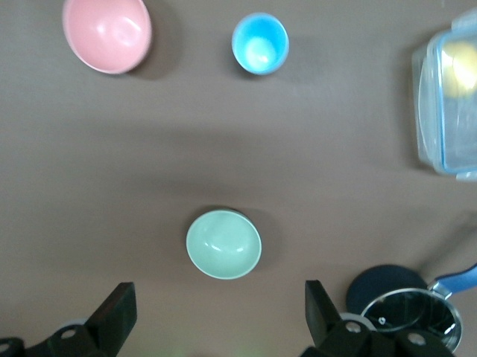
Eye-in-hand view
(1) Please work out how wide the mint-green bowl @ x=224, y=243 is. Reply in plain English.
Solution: It's about 13.8cm across.
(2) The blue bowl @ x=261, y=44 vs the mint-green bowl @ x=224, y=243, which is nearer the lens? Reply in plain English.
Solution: It's the blue bowl.
